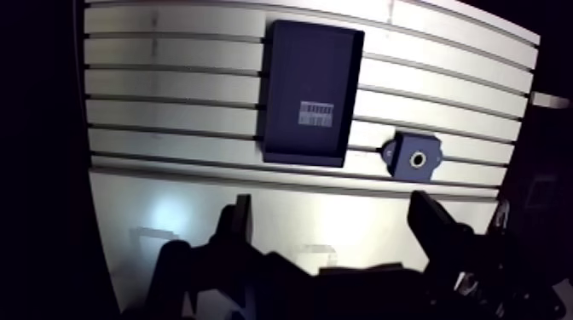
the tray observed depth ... 452 millimetres
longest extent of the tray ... 210 millimetres
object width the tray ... 140 millimetres
